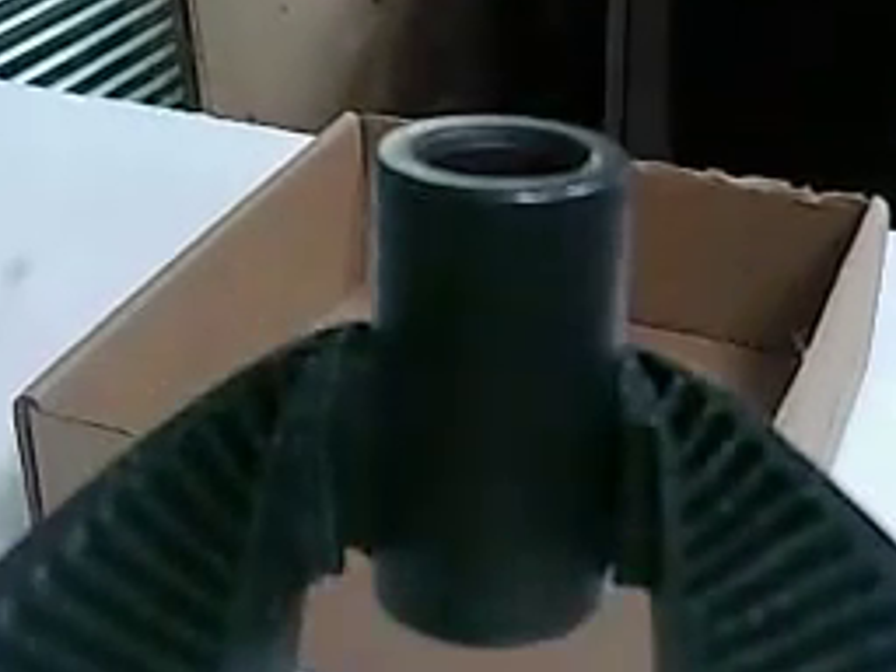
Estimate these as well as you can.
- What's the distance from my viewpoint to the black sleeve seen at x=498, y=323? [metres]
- 0.128 metres
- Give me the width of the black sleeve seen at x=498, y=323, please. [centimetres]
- 2.0 centimetres
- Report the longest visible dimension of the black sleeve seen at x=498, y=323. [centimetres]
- 4.6 centimetres
